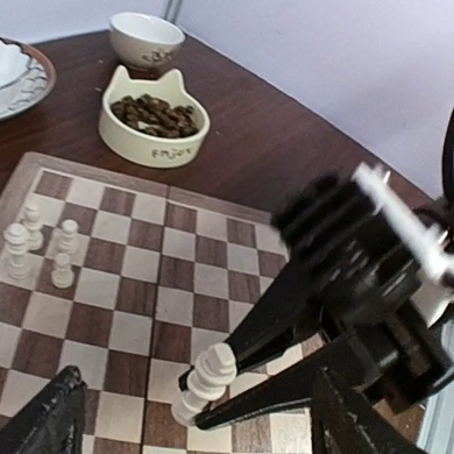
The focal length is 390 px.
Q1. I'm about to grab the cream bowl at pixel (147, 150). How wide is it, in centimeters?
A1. Something like 12.9 cm.

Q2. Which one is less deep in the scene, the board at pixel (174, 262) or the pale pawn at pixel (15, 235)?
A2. Closer: the pale pawn

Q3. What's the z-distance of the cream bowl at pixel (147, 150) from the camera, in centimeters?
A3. Approximately 41.5 cm.

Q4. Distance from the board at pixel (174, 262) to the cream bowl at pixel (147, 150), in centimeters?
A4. Straight line: 14.6 cm.

